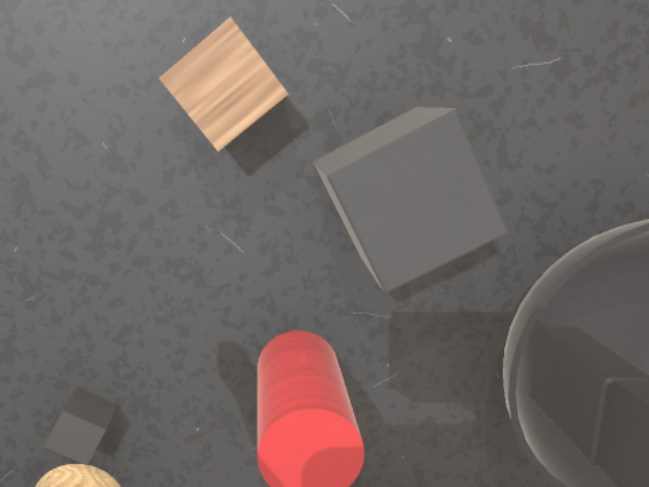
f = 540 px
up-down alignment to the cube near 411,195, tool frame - Up: 0.8in.
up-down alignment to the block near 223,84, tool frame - Up: 2.3in.
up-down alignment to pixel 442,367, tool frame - Down: 2.9in.
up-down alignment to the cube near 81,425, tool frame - Down: 3.5in.
